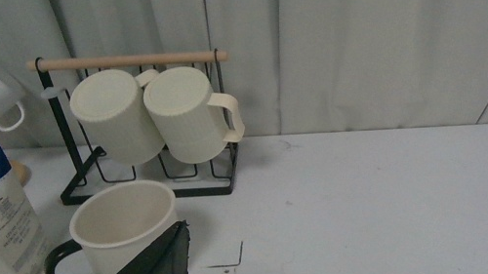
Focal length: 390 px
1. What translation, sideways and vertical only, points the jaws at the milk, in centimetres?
left 29.0cm and down 22.0cm
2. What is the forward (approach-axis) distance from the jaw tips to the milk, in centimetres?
20.1cm
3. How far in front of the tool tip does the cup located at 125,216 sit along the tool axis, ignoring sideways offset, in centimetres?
23.6cm
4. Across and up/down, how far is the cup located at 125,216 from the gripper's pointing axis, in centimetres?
left 19.4cm and down 21.0cm
